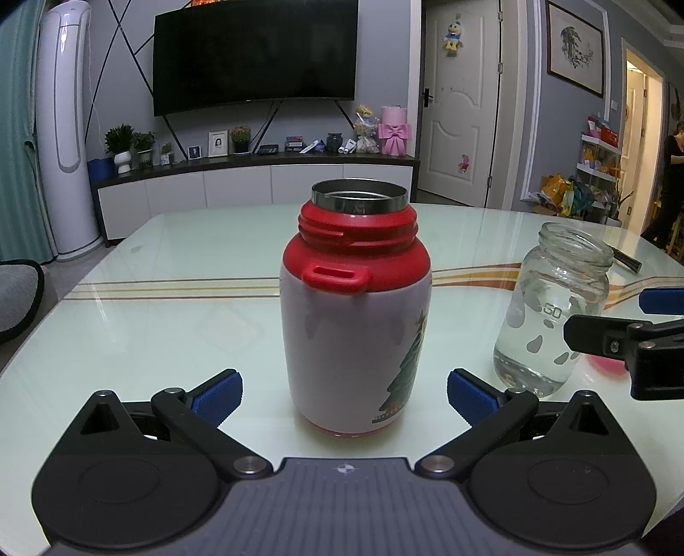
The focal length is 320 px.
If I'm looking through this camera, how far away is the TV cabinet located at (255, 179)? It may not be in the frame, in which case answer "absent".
Somewhere near 4.9 ft.
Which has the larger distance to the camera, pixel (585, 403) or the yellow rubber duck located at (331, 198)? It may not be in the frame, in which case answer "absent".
absent
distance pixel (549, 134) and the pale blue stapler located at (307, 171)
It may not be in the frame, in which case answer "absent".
absent
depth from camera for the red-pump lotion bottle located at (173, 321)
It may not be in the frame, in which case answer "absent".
absent
